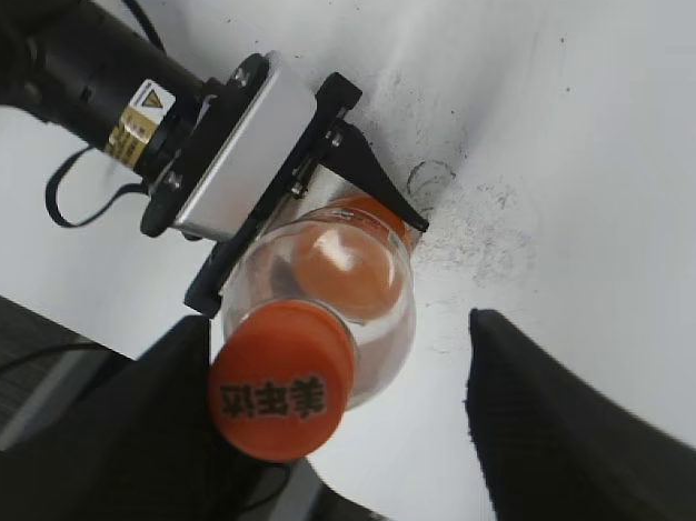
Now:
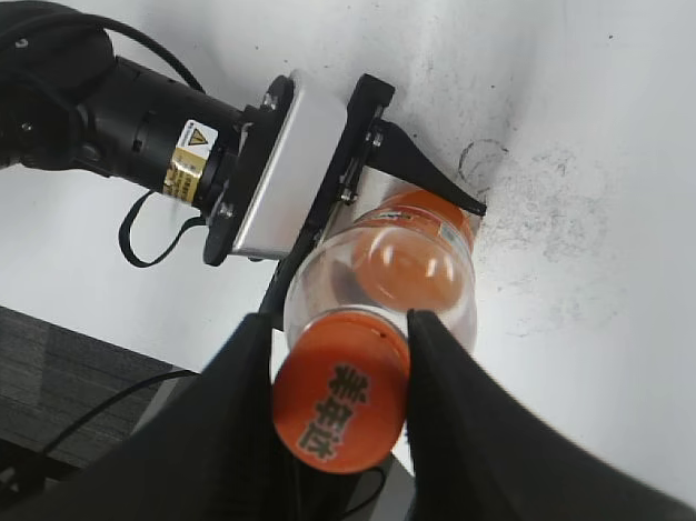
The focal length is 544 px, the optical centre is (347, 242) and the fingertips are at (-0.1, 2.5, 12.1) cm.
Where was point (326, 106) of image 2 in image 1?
[297, 93]
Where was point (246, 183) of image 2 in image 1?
[199, 157]
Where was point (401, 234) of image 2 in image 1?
[353, 234]
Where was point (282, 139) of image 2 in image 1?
[248, 117]
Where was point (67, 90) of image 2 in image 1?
[20, 19]
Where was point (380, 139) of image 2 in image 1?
[339, 139]
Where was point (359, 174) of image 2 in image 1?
[313, 171]
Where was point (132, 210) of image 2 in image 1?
[64, 166]
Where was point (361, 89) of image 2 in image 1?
[329, 87]
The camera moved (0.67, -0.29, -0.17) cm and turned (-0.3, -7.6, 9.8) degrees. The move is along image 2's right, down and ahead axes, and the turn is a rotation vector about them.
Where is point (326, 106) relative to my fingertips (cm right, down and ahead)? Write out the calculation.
Match in image 1: (297, 93)
Lens distortion: small
With the camera's turn undone = (297, 93) rotated by (0.3, 7.6, -9.8) degrees = (344, 95)
Disparity in x = 344 − 326 = 18 px
Pixels from centre = 344 − 347 = -3 px
Depth = (focal length × move right − pixels from centre × move ahead) ÷ disparity = (544 × 0.67 − (-3) × (-0.17)) ÷ 18 = (364.48 − 0.51) ÷ 18 = 363.97 ÷ 18 = 20.2 cm
Right of the camera = (x − centre x) × depth ÷ focal length = (326 − 347) × 20.2 ÷ 544 = -0.8 cm
Down from the camera = (y − centre y) × depth ÷ focal length = (106 − 242) × 20.2 ÷ 544 = -5.0 cm
From the fingertips = (right, down, depth) − fingertips = (-0.8, -5.0, 20.2) − (-0.1, 2.5, 12.1) = (-0.7, -7.5, 8.1) cm
If I closed now, would that point be between the fingertips? no
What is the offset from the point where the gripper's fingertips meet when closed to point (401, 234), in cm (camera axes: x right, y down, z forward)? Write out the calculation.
Match in image 1: (353, 234)
Lens distortion: small
With the camera's turn undone = (353, 234) rotated by (0.3, 7.6, -9.8) degrees = (424, 224)
Disparity in x = 424 − 401 = 23 px
Pixels from centre = 424 − 347 = 77 px
Depth = (focal length × move right − pixels from centre × move ahead) ÷ disparity = (544 × 0.67 − 77 × (-0.17)) ÷ 23 = (364.48 − (-13.09)) ÷ 23 = 377.57 ÷ 23 = 16.4 cm
Right of the camera = (x − centre x) × depth ÷ focal length = (401 − 347) × 16.4 ÷ 544 = 1.6 cm
Down from the camera = (y − centre y) × depth ÷ focal length = (234 − 242) × 16.4 ÷ 544 = -0.2 cm
From the fingertips = (right, down, depth) − fingertips = (1.6, -0.2, 16.4) − (-0.1, 2.5, 12.1) = (1.7, -2.7, 4.3) cm
If I closed now, would that point be between the fingertips? no
